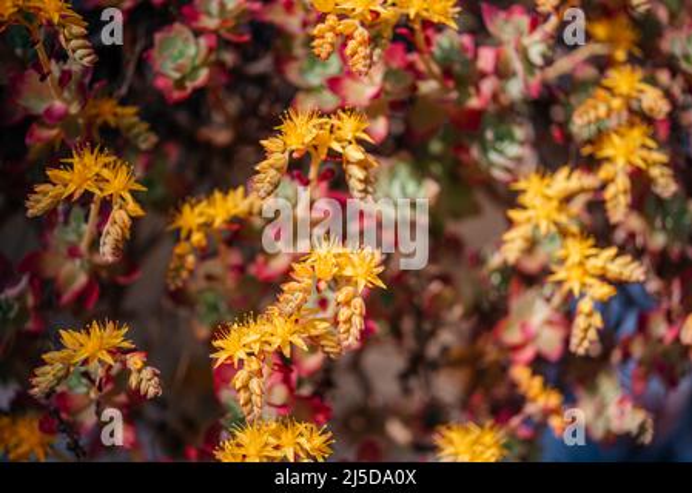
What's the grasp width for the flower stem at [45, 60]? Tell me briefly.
To grasp the flower stem at [45, 60], the gripper must open about 0.4 cm.

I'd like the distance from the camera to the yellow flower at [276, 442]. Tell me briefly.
Seen from the camera, the yellow flower at [276, 442] lies at a depth of 46.5 cm.

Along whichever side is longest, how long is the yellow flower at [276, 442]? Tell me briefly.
Judging from the image, the yellow flower at [276, 442] is about 3.4 cm long.

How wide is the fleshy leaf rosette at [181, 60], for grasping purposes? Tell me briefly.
Measured across, the fleshy leaf rosette at [181, 60] comes to 2.6 cm.

